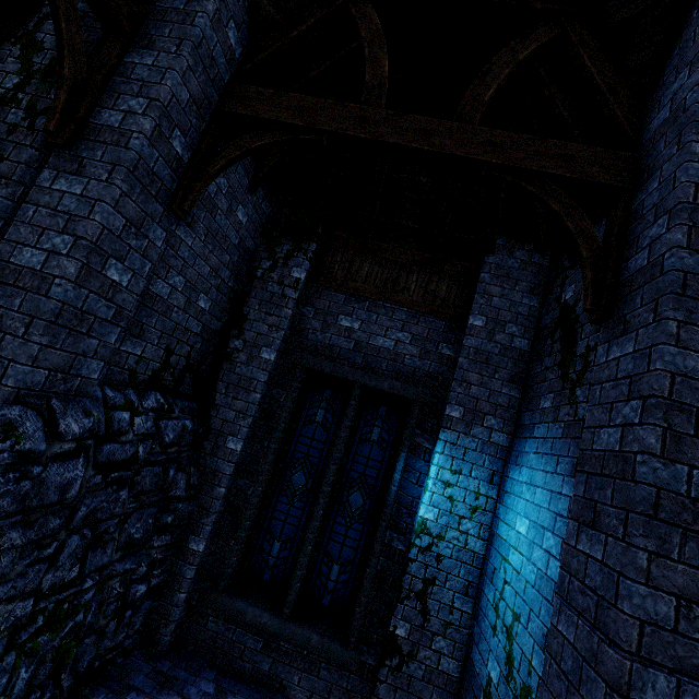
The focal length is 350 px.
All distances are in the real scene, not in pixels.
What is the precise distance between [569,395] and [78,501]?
520cm

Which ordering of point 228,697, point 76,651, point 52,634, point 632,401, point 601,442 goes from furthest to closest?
point 228,697
point 76,651
point 52,634
point 601,442
point 632,401

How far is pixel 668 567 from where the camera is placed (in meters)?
2.04

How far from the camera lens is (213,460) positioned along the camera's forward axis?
17.7 ft

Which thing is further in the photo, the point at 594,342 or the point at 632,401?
the point at 594,342

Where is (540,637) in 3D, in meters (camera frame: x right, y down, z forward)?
(1.76, 2.65, 3.22)

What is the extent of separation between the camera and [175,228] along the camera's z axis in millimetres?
4293

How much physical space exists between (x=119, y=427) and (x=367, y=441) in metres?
3.56

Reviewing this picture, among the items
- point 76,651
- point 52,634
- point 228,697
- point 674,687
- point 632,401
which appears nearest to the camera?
point 674,687

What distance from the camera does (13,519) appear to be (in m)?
2.73

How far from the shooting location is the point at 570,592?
2525 mm

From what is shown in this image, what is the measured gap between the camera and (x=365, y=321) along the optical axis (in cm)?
601

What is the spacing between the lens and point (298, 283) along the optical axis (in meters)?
5.99

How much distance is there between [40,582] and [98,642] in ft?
5.55

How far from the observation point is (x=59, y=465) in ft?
9.90

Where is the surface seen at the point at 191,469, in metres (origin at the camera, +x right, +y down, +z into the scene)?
(-2.35, 1.78, 5.20)

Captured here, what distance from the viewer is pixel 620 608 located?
80.5 inches

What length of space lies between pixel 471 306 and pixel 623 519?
3993 mm

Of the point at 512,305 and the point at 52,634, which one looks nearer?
the point at 52,634

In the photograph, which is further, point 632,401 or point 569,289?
point 569,289

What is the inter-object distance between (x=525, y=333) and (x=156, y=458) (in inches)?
218

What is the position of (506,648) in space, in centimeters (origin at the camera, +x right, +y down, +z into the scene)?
(168, 320, 375)

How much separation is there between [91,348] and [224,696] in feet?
15.4
